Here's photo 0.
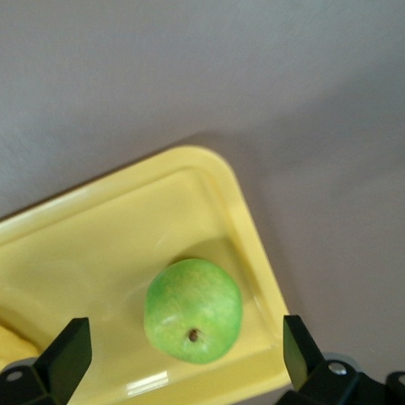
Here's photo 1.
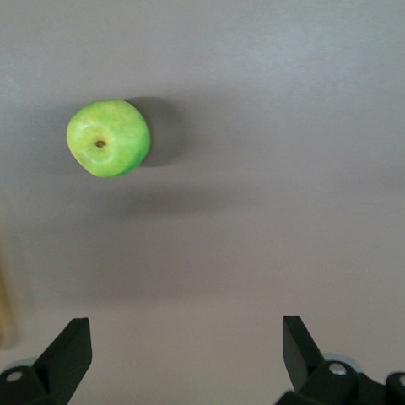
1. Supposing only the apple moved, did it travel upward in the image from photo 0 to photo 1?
Yes
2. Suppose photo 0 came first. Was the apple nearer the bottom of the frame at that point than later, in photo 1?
Yes
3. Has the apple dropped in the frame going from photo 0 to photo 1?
No
